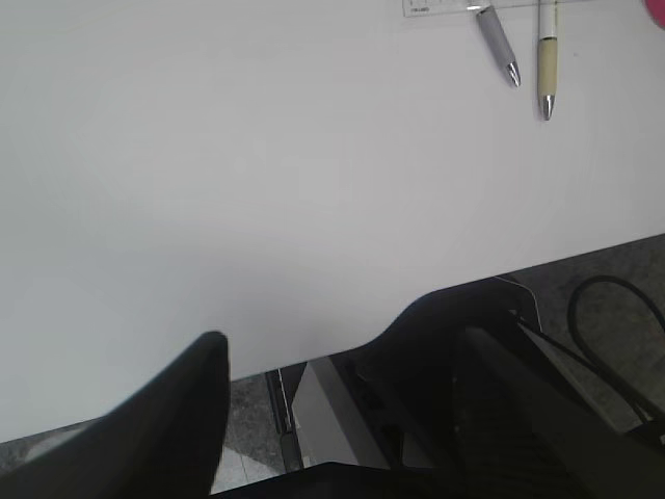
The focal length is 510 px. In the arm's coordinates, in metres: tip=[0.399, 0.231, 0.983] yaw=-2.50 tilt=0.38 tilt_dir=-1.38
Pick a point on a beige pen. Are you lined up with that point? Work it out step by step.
Beige pen: at (548, 56)
Going straight down, the gripper lands at: (282, 271)
Gap right in the picture ≈ 0.180 m
Gap up in the picture ≈ 0.145 m
Picture right, in the arm's axes = (cos(yaw), sin(yaw)) = (cos(-2.50), sin(-2.50)) = (-0.801, -0.598)
Picture up, in the arm's axes = (-sin(yaw), cos(yaw)) = (0.598, -0.801)
Move = gap right × picture right + gap up × picture up = 0.180 × (-0.801, -0.598) + 0.145 × (0.598, -0.801) = (-0.057, -0.224) m
New position = tip + move = (0.399, 0.231) + (-0.057, -0.224) = (0.342, 0.007) m
Length of the move = √((-0.057)² + (-0.224)²) = 0.231 m
Lined up (within 0.02 m)? 0.231 ≥ 0.02, so no
